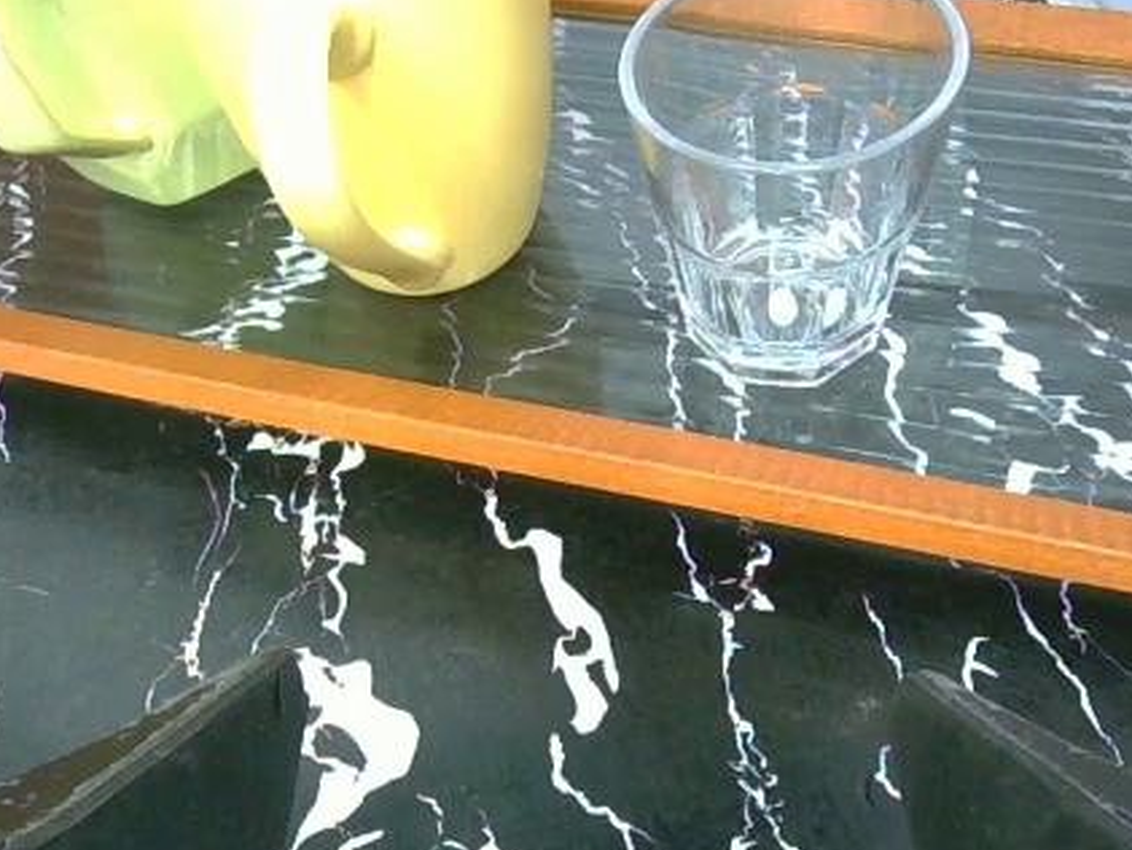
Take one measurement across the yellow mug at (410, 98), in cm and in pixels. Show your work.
Real size ≈ 7.2 cm
Opposite edges: (216, 98), (549, 98)
Apparent size = 549 - 216 = 333 px
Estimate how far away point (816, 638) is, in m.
0.23
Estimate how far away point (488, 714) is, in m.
0.23
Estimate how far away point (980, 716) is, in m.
0.12
